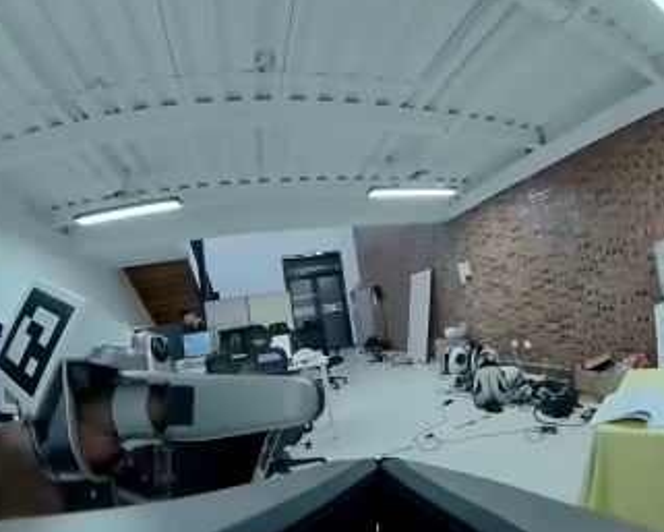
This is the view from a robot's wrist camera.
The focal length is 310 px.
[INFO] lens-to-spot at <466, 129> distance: 2.89 metres
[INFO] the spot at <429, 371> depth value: 4.61 metres
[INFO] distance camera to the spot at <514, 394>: 2.51 metres
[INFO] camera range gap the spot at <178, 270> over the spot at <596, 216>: 3.58 metres
